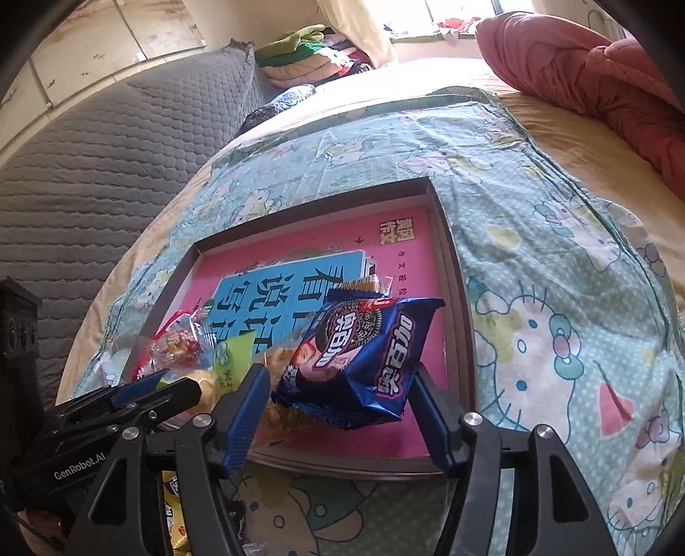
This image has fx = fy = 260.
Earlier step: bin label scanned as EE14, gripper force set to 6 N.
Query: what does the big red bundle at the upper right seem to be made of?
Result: soft fabric
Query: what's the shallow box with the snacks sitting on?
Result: a blue cartoon-cat sheet on the bed
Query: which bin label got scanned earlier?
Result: EE14
Query: Is the camera closer to the teal cartoon-cat sheet located at column 547, row 265 than to the blue Oreo packet located at column 364, row 359? Write 1 for yes and 0 for no.
Result: 0
Query: Please identify which of the surface at column 347, row 108 and the surface at column 137, row 386 is nearest the camera.
Result: surface at column 137, row 386
Query: what's the real distance the surface at column 200, row 116 to the blue Oreo packet located at column 364, row 359
Report lengths in m. Just the number.
Result: 1.195
Query: Quick one: depth of the surface at column 239, row 152? Report lengths in m. Just the number.
Result: 0.581
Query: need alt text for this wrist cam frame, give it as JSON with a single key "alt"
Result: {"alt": "Gripper reaching over a shallow box of wrapped snacks on a bed with a cartoon-cat sheet"}
